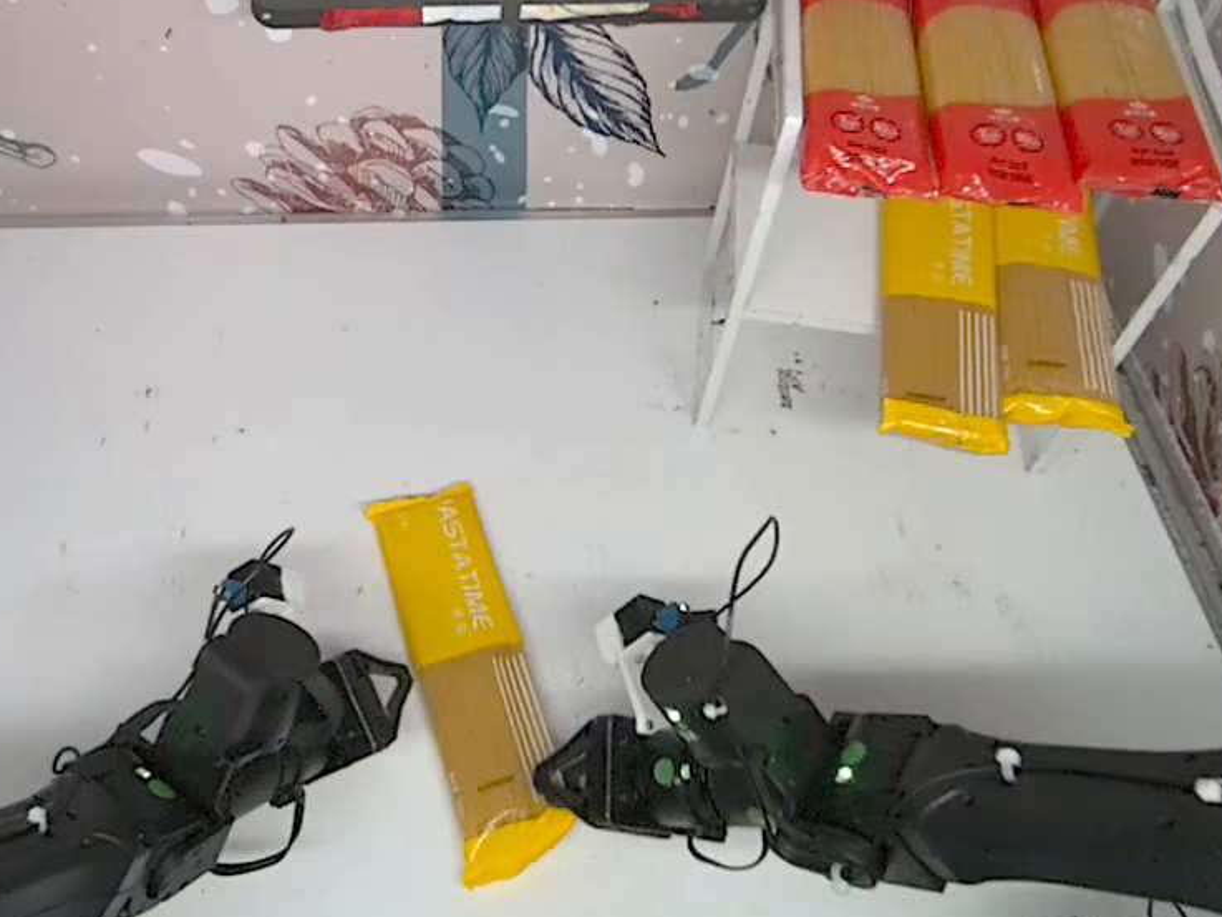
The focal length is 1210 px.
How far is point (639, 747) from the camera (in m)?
0.760
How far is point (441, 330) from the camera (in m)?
1.138
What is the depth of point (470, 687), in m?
0.894
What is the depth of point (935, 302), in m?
0.927
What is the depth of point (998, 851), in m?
0.565
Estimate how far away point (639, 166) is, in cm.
124.5
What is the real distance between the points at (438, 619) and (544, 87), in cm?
53.5
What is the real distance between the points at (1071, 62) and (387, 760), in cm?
69.5
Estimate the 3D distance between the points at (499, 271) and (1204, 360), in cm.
64.9
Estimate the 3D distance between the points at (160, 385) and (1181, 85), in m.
0.843
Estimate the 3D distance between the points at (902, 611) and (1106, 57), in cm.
45.0
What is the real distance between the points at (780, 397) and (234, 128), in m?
0.587
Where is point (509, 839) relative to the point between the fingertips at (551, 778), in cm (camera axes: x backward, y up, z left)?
1.0, -3.8, 2.9
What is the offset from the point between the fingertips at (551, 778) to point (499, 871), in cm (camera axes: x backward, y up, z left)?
1.4, -5.8, 3.6
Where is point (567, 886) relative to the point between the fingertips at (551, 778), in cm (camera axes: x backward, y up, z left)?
0.9, -7.0, -1.0
